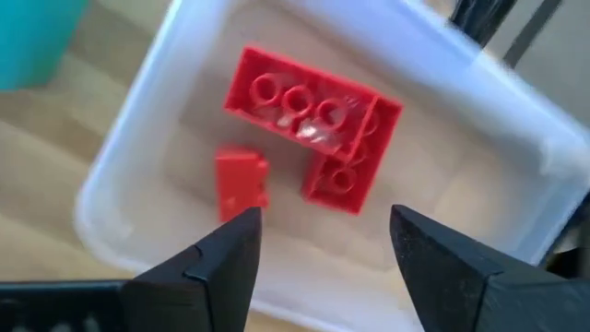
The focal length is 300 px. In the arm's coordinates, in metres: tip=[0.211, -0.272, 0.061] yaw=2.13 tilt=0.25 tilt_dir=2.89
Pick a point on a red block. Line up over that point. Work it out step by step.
Red block: pixel (241, 164)
Going straight down, the gripper lands at: (296, 174)
Offset right in the picture ≈ -0.033 m
Offset up in the picture ≈ 0.013 m
Picture right, in the arm's axes = (cos(yaw), sin(yaw)) = (cos(2.13), sin(2.13)) = (-0.531, 0.848)
Picture up, in the arm's axes = (-sin(yaw), cos(yaw)) = (-0.848, -0.531)
Move = offset right · picture right + offset up · picture up = -0.033 · (-0.531, 0.848) + 0.013 · (-0.848, -0.531) = (0.006, -0.035) m
Target = tip + move = (0.211, -0.272) + (0.006, -0.035) = (0.217, -0.307) m
Length of the move = √(0.006² + (-0.035)²) = 0.036 m
Lined up before the move (within 0.02 m)? 0.036 ≥ 0.02, so no
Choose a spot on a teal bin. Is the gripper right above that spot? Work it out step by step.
Teal bin: pixel (38, 21)
Going straight down, the gripper lands at: (296, 174)
Offset right in the picture ≈ -0.113 m
Offset up in the picture ≈ 0.073 m
Picture right, in the arm's axes = (cos(yaw), sin(yaw)) = (cos(2.13), sin(2.13)) = (-0.531, 0.848)
Picture up, in the arm's axes = (-sin(yaw), cos(yaw)) = (-0.848, -0.531)
Move = offset right · picture right + offset up · picture up = -0.113 · (-0.531, 0.848) + 0.073 · (-0.848, -0.531) = (-0.002, -0.135) m
Target = tip + move = (0.211, -0.272) + (-0.002, -0.135) = (0.209, -0.407) m
Length of the move = √((-0.002)² + (-0.135)²) = 0.135 m
Lined up (within 0.02 m)? 0.135 ≥ 0.02, so no
